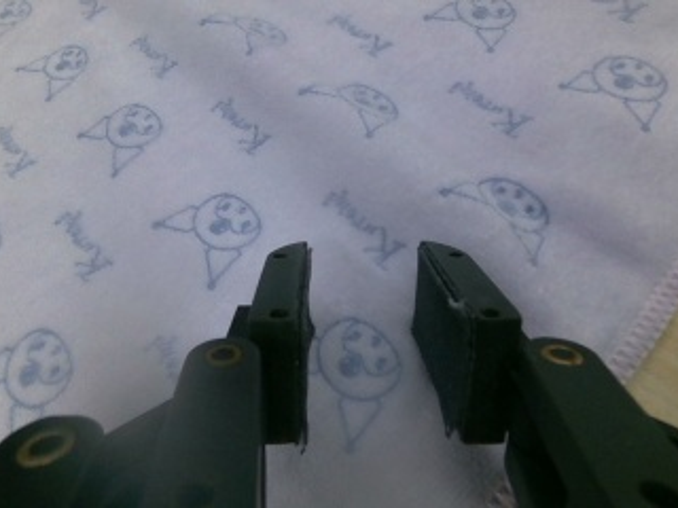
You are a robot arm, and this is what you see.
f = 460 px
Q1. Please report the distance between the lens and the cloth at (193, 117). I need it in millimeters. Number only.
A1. 160

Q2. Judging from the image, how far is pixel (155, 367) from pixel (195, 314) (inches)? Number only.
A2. 0.6

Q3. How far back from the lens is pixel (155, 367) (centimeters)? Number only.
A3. 10.3

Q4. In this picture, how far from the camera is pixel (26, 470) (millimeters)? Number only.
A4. 51

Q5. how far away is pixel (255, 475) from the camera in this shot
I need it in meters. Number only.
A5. 0.048

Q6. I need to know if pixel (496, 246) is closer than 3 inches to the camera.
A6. No

